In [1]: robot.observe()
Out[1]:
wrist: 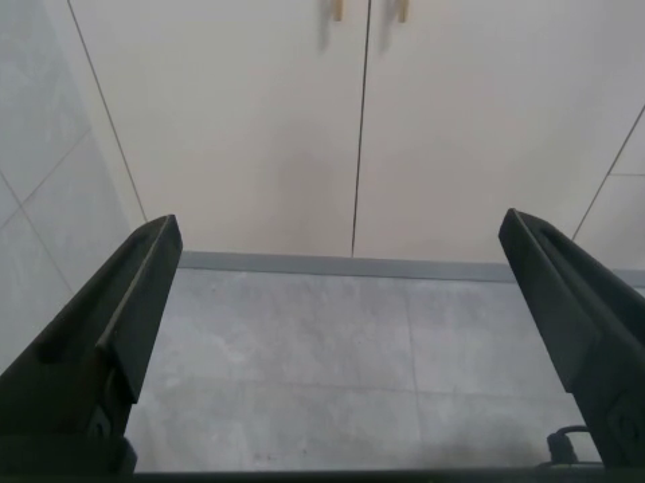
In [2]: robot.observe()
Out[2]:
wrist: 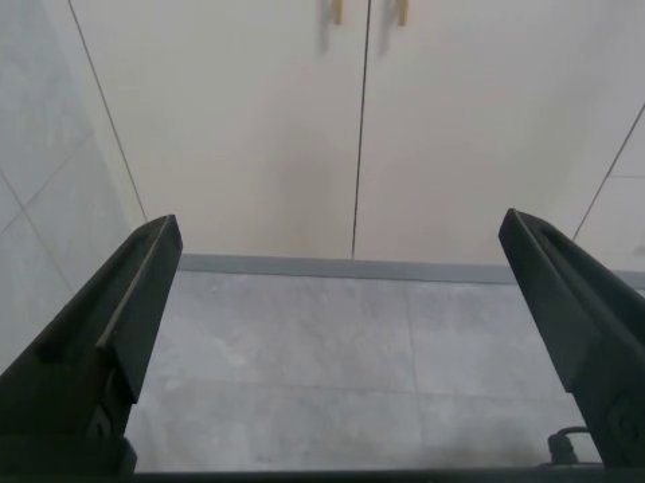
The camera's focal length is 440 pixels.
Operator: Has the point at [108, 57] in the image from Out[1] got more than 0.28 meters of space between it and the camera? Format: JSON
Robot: {"answer": true}
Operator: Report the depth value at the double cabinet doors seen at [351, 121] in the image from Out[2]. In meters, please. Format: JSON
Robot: {"answer_m": 0.674}
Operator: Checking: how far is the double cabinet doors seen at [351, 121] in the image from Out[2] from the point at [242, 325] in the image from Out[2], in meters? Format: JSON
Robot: {"answer_m": 0.463}
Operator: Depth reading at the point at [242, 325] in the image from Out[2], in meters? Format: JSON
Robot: {"answer_m": 0.885}
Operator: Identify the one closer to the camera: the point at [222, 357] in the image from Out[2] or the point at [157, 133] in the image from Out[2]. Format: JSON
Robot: {"answer": "point at [157, 133] in the image from Out[2]"}
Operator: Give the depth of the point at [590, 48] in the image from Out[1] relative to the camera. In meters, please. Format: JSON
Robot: {"answer_m": 0.592}
